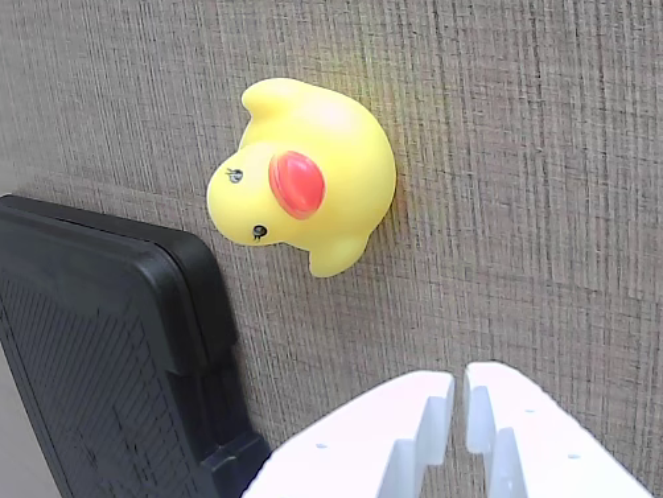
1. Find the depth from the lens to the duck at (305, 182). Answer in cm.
about 13.3 cm
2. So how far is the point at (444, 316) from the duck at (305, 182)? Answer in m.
about 0.046 m
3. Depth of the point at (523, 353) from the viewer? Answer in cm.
about 14.5 cm
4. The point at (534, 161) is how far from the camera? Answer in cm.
about 12.6 cm
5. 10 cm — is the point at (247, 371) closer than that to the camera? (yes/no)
no
